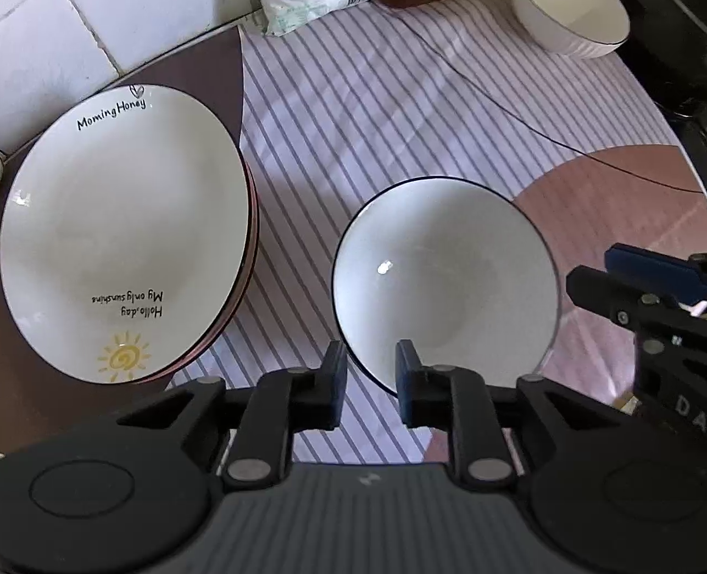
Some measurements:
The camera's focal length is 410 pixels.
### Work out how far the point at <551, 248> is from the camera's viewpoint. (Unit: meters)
0.265 meters.

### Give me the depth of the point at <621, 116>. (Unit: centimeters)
28.7 centimeters.

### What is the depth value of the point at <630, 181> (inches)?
10.9 inches.

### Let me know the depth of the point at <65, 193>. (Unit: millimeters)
236 millimeters.

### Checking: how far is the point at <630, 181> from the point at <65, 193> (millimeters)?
442 millimeters.

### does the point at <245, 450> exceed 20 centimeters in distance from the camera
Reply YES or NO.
NO.

